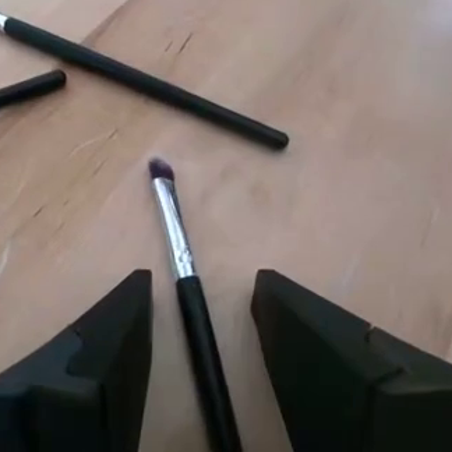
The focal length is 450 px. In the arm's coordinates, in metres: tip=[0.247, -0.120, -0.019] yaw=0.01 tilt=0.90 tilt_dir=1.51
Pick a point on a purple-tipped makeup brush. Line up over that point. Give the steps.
Purple-tipped makeup brush: pixel (182, 262)
Going straight down, the gripper lands at: (208, 295)
Error right in the image ~ -0.006 m
Error up in the image ~ 0.008 m
Image right, in the arm's axes = (cos(yaw), sin(yaw)) = (cos(0.01), sin(0.01)) = (1.000, 0.010)
Image up, in the arm's axes = (-sin(yaw), cos(yaw)) = (-0.010, 1.000)
Move = error right * image right + error up * image up = -0.006 * (1.000, 0.010) + 0.008 * (-0.010, 1.000) = (-0.006, 0.008) m
Target = tip + move = (0.247, -0.120) + (-0.006, 0.008) = (0.241, -0.112) m
Length of the move = sqrt((-0.006)**2 + 0.008**2) = 0.010 m
Lined up already (within 0.02 m)? 0.010 < 0.02, so yes
